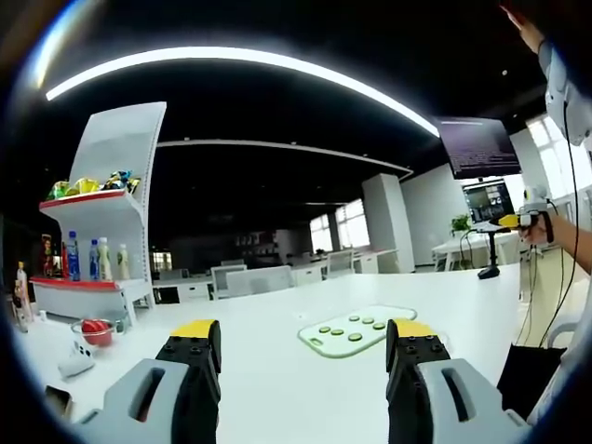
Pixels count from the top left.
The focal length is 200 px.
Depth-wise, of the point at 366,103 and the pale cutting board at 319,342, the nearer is the pale cutting board at 319,342.
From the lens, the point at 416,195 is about 15.0 feet away.
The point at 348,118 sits 9.0 feet from the camera.
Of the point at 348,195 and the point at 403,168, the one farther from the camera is the point at 348,195.
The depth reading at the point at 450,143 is 2.2 feet.
